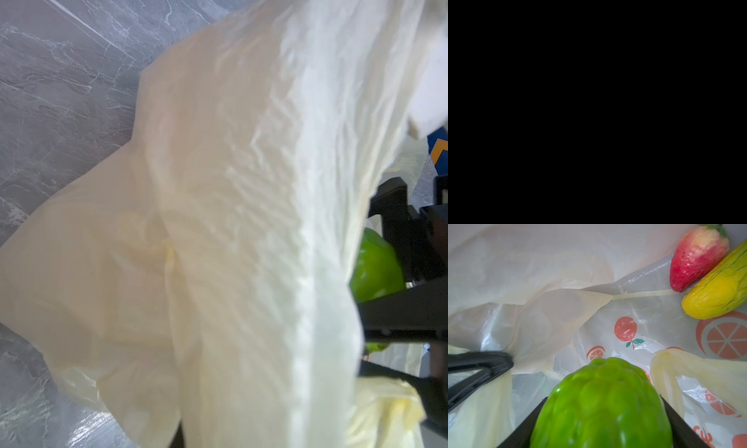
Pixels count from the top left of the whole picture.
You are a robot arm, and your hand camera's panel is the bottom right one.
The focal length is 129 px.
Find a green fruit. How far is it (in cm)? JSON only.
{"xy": [601, 407], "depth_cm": 5.8}
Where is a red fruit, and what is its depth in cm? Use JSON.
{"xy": [696, 257], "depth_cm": 14.8}
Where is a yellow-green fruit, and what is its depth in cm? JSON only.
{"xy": [728, 282], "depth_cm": 13.8}
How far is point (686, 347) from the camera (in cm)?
19.3
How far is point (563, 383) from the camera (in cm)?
7.4
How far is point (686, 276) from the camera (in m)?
0.165
